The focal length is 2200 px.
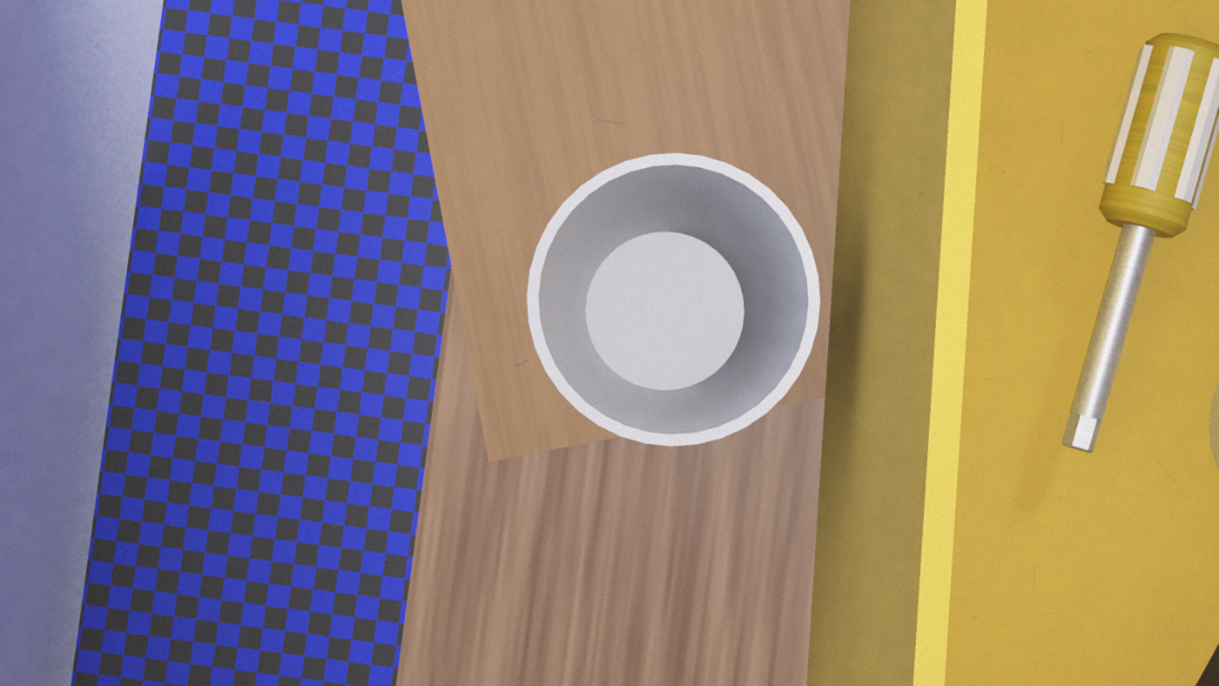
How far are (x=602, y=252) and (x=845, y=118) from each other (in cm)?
8.4

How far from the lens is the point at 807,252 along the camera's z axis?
1.900 feet

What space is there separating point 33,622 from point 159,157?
32.1 cm

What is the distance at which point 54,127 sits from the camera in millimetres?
1222

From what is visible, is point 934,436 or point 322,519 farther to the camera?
point 322,519

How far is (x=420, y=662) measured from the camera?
2.193 ft

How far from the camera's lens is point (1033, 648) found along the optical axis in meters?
0.665

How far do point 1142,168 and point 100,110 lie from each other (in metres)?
0.827

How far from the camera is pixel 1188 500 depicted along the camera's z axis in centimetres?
66.6

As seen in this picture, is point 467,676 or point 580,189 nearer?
point 580,189

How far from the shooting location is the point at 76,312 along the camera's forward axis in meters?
1.326

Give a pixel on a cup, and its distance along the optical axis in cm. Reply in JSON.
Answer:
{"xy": [673, 299], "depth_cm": 66.6}

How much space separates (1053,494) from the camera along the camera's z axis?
66.6 cm

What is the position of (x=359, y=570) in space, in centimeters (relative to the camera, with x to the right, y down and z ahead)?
(-16.4, 14.9, 144.3)

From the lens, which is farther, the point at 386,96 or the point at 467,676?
the point at 386,96

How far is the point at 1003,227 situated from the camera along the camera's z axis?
0.668 meters

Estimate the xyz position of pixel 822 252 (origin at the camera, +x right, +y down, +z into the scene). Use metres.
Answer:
(0.065, -0.028, 0.670)

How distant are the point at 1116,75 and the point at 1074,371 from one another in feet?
0.298
